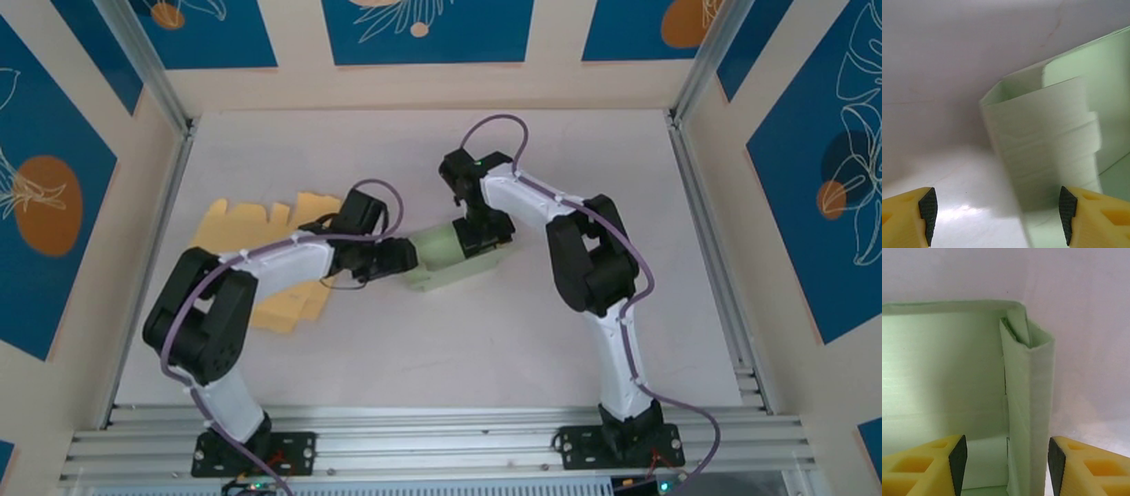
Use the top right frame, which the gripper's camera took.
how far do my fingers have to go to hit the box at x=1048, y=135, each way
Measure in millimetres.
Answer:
right by 20 millimeters, up by 28 millimeters and forward by 6 millimeters
